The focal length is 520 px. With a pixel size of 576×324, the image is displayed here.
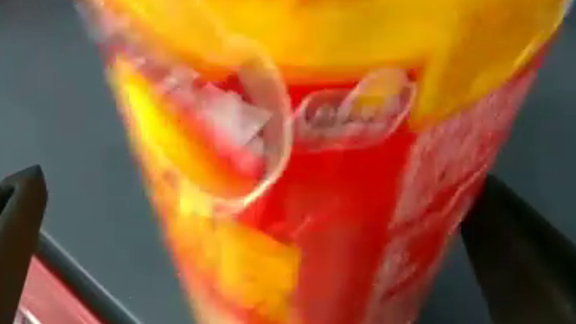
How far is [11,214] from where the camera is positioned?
0.314ft

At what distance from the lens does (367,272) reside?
0.09 metres

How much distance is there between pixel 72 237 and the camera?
23.2 cm

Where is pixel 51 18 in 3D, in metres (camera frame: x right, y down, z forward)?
(-0.164, -0.101, 0.351)

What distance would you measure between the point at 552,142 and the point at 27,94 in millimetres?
286

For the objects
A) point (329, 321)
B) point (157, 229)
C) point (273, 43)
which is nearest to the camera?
point (273, 43)

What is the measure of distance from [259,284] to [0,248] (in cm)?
4.8

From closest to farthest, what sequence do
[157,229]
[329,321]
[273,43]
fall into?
1. [273,43]
2. [329,321]
3. [157,229]

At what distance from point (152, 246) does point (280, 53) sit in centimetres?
19.2

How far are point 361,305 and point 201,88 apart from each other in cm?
5.6

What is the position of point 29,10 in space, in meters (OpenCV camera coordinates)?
(-0.184, -0.109, 0.358)

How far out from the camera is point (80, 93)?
30.0 centimetres

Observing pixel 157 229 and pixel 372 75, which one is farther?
pixel 157 229

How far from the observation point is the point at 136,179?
0.26m

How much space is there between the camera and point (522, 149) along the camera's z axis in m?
0.28

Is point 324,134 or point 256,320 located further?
point 256,320

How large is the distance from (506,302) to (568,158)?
189 mm

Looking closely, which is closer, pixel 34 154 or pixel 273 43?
pixel 273 43

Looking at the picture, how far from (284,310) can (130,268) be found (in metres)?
0.15

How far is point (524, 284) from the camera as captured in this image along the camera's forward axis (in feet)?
0.32

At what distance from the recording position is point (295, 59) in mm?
55

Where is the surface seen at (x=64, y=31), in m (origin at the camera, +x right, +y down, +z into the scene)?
(-0.151, -0.089, 0.341)

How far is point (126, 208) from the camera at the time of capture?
244 mm
